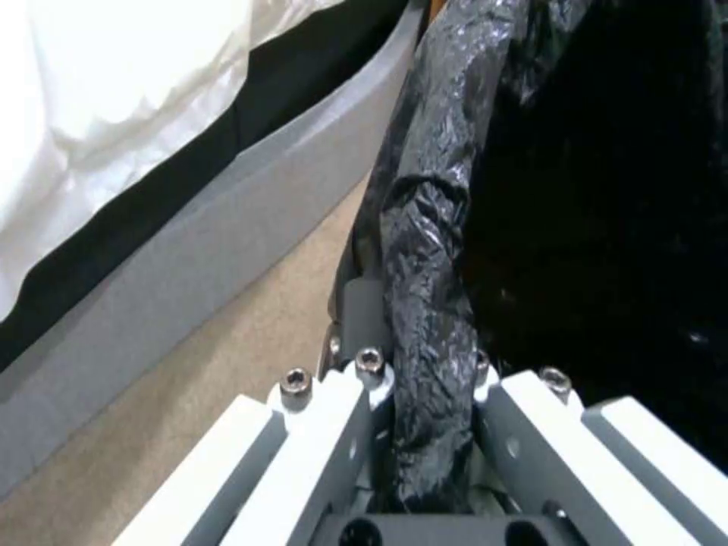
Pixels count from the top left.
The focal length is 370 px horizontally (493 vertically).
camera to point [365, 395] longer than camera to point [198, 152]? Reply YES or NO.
NO
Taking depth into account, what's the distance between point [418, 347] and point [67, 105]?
around 0.310 m
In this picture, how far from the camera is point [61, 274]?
around 0.372 m
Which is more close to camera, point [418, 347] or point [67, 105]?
point [418, 347]
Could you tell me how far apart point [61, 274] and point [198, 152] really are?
around 0.188 m
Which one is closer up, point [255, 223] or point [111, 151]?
point [111, 151]
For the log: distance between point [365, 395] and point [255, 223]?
around 0.567 m
